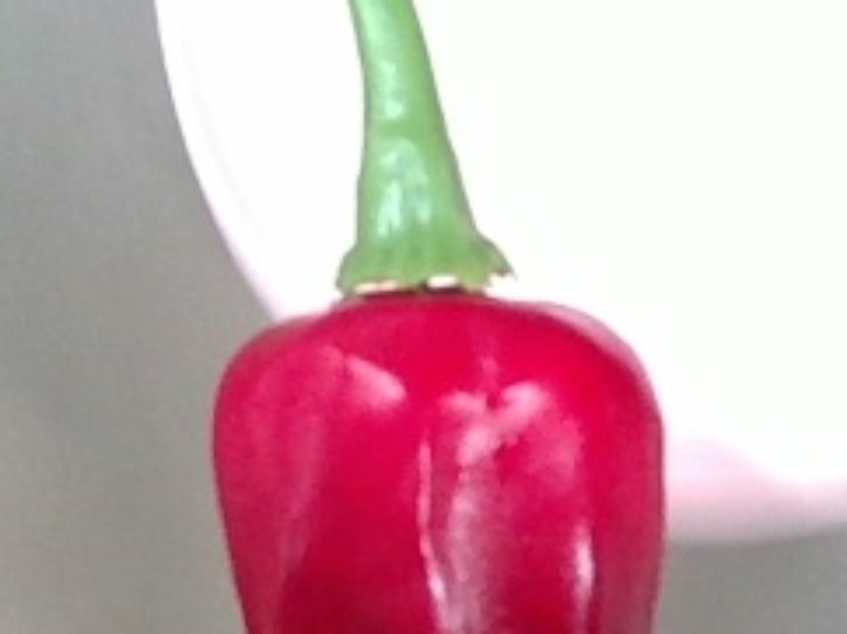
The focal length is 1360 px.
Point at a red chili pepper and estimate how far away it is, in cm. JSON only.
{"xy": [435, 453], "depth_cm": 11.2}
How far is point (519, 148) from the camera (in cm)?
25.9
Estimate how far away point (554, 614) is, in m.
0.12
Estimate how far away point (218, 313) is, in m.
0.27
